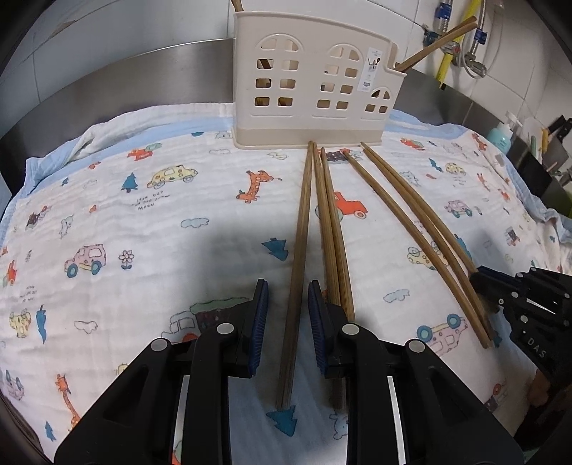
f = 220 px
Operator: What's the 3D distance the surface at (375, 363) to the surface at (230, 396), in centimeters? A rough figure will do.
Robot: 8cm.
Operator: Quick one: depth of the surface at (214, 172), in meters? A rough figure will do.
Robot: 0.19m.
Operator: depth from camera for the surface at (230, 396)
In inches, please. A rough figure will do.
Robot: 3in.
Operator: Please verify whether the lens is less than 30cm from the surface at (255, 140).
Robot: Yes.
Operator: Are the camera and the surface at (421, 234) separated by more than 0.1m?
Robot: Yes.
